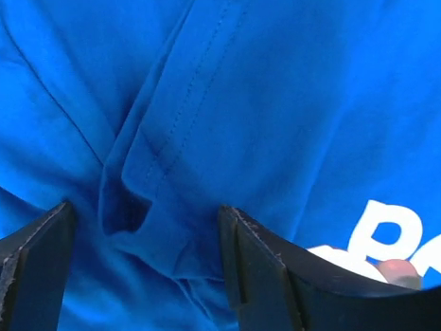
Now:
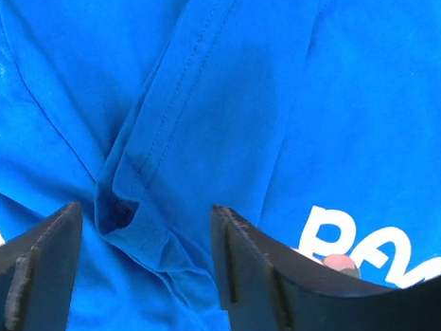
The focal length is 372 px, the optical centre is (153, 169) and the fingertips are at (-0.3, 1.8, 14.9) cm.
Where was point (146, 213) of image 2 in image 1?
[160, 214]
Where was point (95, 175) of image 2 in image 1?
[102, 157]
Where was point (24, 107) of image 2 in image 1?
[11, 70]
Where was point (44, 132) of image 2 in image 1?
[38, 102]
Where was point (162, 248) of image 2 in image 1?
[178, 251]
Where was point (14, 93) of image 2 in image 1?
out of view
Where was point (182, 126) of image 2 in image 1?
[212, 97]
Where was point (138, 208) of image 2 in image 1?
[151, 207]
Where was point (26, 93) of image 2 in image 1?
[13, 51]
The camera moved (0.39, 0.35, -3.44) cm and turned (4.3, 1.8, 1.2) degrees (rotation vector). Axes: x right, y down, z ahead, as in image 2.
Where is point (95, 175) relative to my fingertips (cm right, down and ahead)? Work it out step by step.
Match in image 1: (102, 157)
Lens distortion: small
Without the rotation = (102, 157) rotated by (-4.3, -1.8, -1.2) degrees = (90, 186)
Parallax in y = 186 - 175 = 11 px
Pixels from centre = 186 - 169 = 17 px
Depth = (focal length * move down - pixels from centre * move ahead) / parallax = (372 * 0.35 - 17 * (-3.44)) / 11 = (130.2 - (-58.48)) / 11 = 188.68 / 11 = 17.2 cm
Right of the camera = (x - centre x) * depth / focal length = (95 - 153) * 17.2 / 372 = -2.7 cm
Down from the camera = (y - centre y) * depth / focal length = (175 - 169) * 17.2 / 372 = 0.3 cm
Offset = (right, down, depth) - fingertips = (-2.7, 0.3, 17.2) - (-0.3, 1.8, 14.9) = (-2.4, -1.5, 2.3) cm
Between the fingers? no
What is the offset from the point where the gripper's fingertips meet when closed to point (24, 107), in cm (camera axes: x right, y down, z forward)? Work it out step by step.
Match in image 1: (11, 70)
Lens distortion: small
Without the rotation = (11, 70) rotated by (-4.3, -1.8, -1.2) degrees = (-2, 101)
Parallax in x = -2 - 24 = -26 px
Pixels from centre = -2 - 153 = -155 px
Depth = (focal length * move right - pixels from centre * move ahead) / parallax = (372 * 0.39 - (-155) * (-3.44)) / (-26) = (145.08 - 533.2) / (-26) = -388.12 / (-26) = 14.9 cm
Right of the camera = (x - centre x) * depth / focal length = (24 - 153) * 14.9 / 372 = -5.2 cm
Down from the camera = (y - centre y) * depth / focal length = (107 - 169) * 14.9 / 372 = -2.5 cm
Offset = (right, down, depth) - fingertips = (-5.2, -2.5, 14.9) - (-0.3, 1.8, 14.9) = (-4.9, -4.3, 0.0) cm
Between the fingers? no
